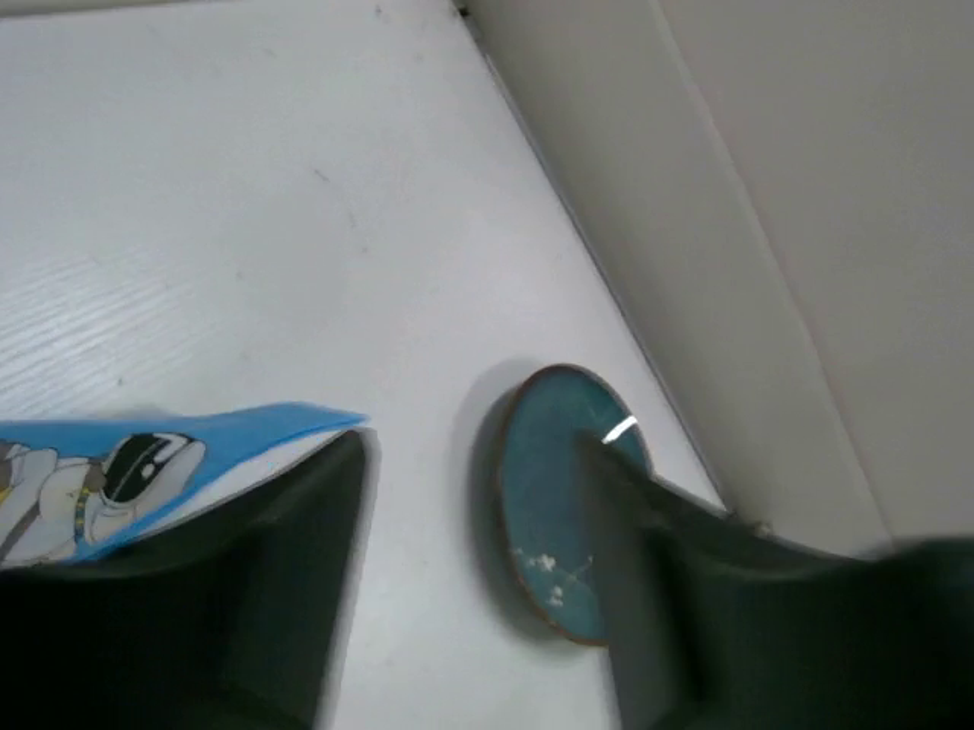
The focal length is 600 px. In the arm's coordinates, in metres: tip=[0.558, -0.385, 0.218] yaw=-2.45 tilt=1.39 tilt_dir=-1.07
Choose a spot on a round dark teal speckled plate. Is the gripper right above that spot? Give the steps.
Round dark teal speckled plate: at (563, 402)
Going straight down, the gripper lands at: (186, 527)
Gap right in the image ≈ 0.261 m
Gap up in the image ≈ 0.129 m
Image right, in the arm's axes = (cos(yaw), sin(yaw)) = (cos(-2.45), sin(-2.45)) = (-0.770, -0.638)
Image up, in the arm's axes = (-sin(yaw), cos(yaw)) = (0.638, -0.770)
Move = gap right × image right + gap up × image up = 0.261 × (-0.770, -0.638) + 0.129 × (0.638, -0.770) = (-0.119, -0.266) m
Target = tip + move = (0.558, -0.385) + (-0.119, -0.266) = (0.439, -0.651) m
Distance to move = √((-0.119)² + (-0.266)²) = 0.291 m
Lined up (within 0.02 m)? 0.291 ≥ 0.02, so no
